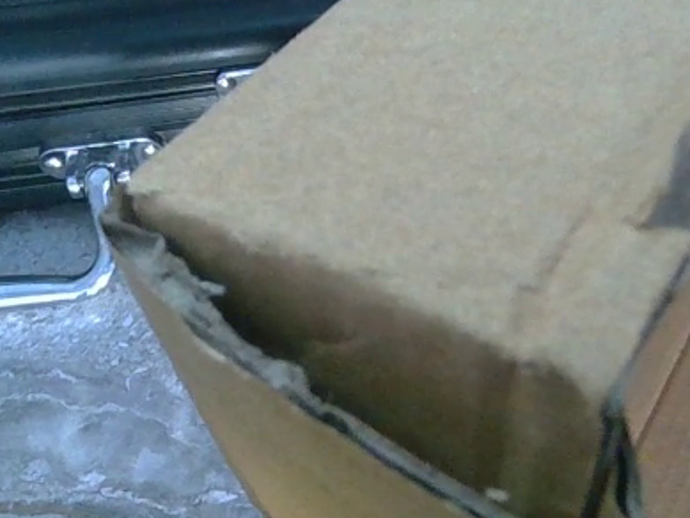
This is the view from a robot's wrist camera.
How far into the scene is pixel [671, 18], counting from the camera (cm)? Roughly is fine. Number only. 7
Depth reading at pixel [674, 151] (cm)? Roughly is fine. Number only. 6
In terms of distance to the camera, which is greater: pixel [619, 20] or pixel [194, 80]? pixel [194, 80]
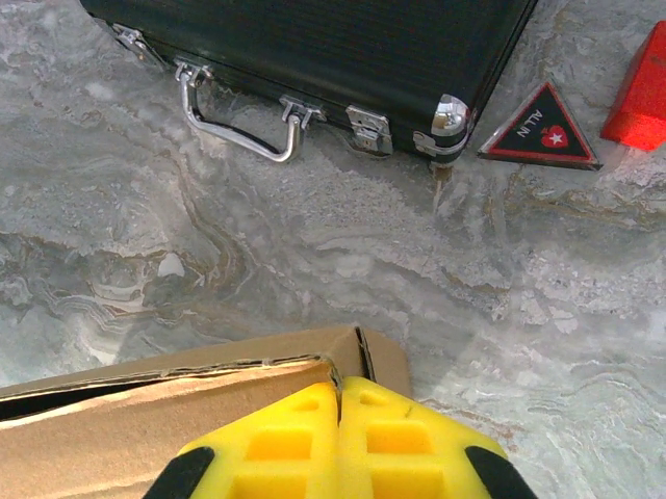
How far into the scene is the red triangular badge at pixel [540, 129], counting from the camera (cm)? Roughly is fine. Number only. 25
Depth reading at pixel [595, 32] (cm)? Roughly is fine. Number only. 26
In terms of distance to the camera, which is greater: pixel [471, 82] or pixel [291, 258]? pixel [291, 258]
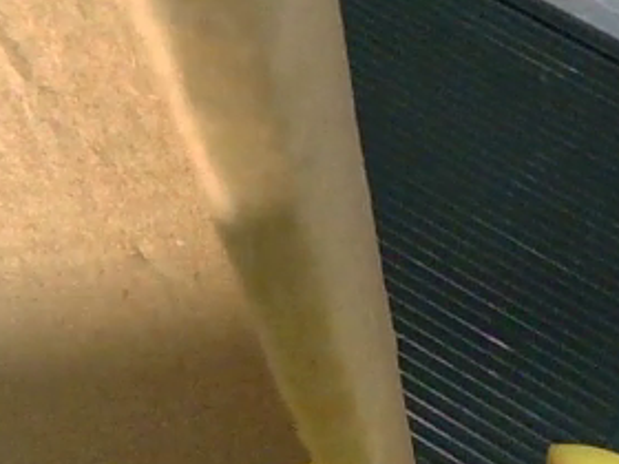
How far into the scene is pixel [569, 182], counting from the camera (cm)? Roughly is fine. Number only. 30
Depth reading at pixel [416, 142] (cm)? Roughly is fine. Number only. 31
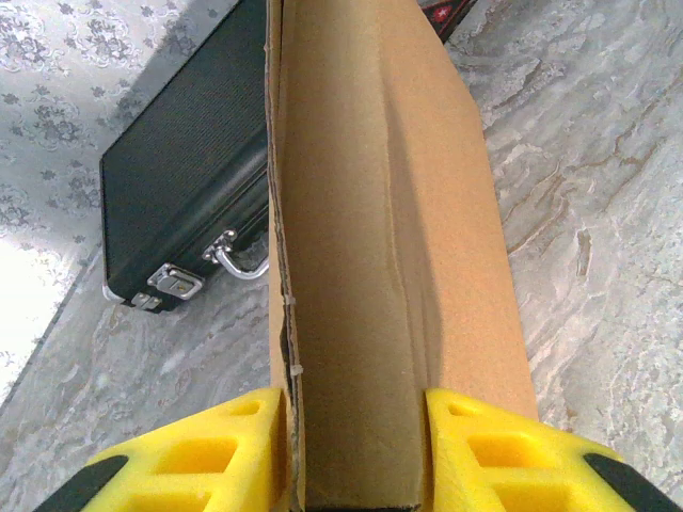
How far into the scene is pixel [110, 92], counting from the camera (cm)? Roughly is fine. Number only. 51
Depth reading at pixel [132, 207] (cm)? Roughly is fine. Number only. 36
